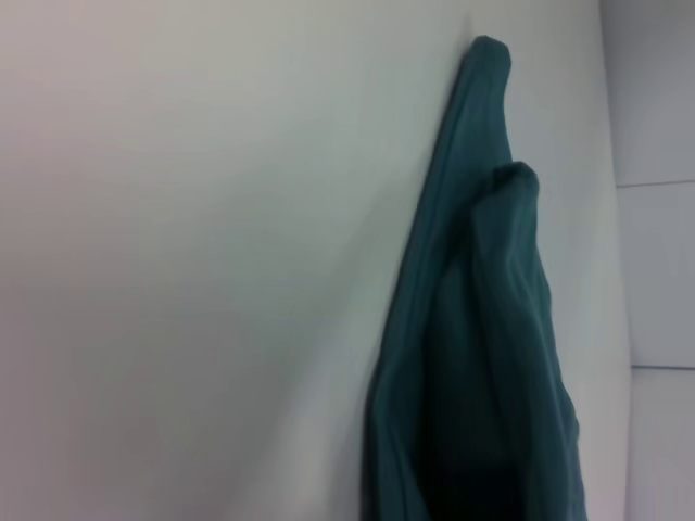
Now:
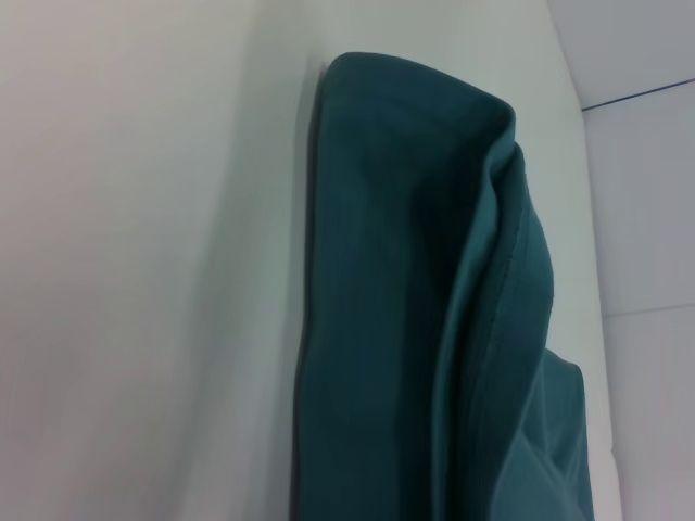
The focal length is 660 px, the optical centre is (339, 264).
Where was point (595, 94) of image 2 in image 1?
[646, 357]
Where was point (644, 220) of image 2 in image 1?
[675, 487]
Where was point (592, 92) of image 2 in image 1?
[644, 354]
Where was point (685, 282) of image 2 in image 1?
out of view
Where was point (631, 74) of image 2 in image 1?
[683, 349]
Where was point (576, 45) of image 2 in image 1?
[639, 309]
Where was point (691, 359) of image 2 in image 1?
out of view
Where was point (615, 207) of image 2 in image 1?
[649, 467]
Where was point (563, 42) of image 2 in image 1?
[628, 304]
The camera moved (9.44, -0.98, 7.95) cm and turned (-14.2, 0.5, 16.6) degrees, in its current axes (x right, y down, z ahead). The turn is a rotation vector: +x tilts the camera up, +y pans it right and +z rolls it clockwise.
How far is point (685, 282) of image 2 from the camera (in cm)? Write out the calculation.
Same point in image 1: out of view, so can't triangulate
Depth by eye: about 87.6 cm
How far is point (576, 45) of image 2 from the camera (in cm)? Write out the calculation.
Same point in image 1: (639, 309)
Lens distortion: small
Without the rotation = (639, 309) rotated by (14.2, -0.5, -16.6) degrees = (617, 56)
Shift in x = 617 - 576 = 41 px
Pixels from centre = 617 - 339 = 278 px
Depth = (focal length * move right - pixels from centre * move ahead) / shift = (660 * 9.44 - 278 * 7.95) / 41 = (6230.4 - 2210.1) / 41 = 4020.3 / 41 = 98.1 cm
